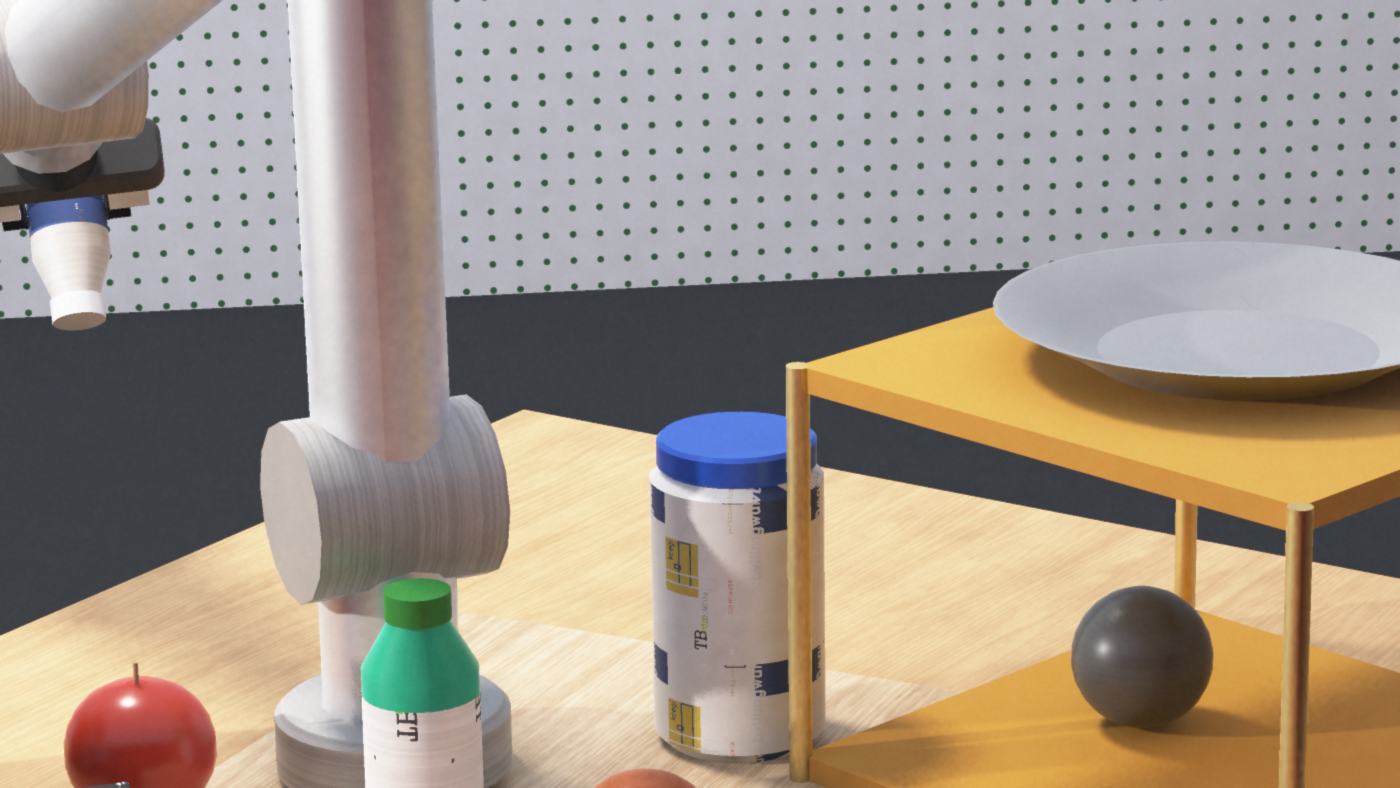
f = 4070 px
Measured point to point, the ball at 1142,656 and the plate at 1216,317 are 0.16 m apart.
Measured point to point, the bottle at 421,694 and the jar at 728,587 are 0.17 m apart.
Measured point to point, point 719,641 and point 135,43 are 0.41 m apart.
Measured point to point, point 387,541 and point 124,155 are 0.47 m apart.
